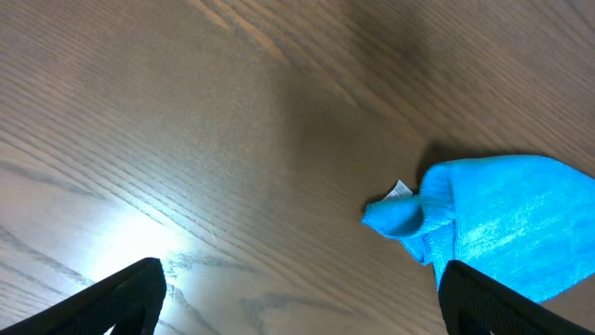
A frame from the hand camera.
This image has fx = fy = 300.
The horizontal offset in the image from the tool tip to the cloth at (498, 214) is 20.8 cm to the right.
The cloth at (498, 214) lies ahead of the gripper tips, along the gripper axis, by 19.0 cm.
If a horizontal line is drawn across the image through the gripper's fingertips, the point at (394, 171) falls above it.
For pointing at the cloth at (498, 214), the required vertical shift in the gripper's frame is down.
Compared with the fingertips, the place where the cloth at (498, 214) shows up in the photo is higher.
